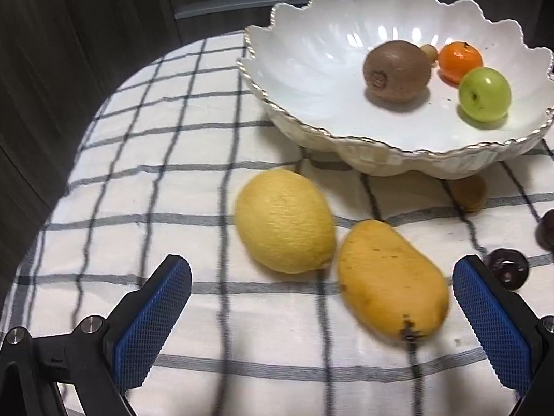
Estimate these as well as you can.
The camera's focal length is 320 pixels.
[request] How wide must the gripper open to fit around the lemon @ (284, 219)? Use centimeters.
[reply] 5.2 cm, roughly.
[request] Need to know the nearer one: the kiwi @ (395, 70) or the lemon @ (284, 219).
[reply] It's the lemon.
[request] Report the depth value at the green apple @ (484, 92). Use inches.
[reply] It's roughly 9.1 in from the lens.
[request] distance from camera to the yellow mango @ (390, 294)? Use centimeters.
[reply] The depth is 14.0 cm.
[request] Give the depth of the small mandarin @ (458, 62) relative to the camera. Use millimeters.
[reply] 280 mm or so.
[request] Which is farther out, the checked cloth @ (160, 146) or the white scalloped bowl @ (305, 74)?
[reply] Farther: the white scalloped bowl
